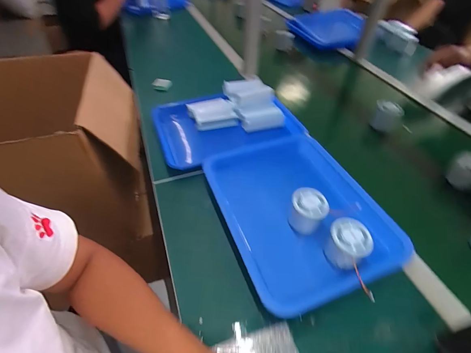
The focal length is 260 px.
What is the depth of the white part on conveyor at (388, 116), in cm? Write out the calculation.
Endpoints: (392, 101), (381, 132)
Physical size ≈ 8.5 cm
Size in pixels = √((392 - 381)² + (132 - 101)²) = 33 px
Depth = focal length × physical size / size in pixels = 260 × 8.5 / 33 = 67.0 cm
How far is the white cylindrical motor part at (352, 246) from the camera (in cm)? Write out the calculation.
Endpoints: (348, 217), (348, 269)
Physical size ≈ 8.1 cm
Size in pixels = 269 - 217 = 52 px
Depth = focal length × physical size / size in pixels = 260 × 8.1 / 52 = 40.5 cm
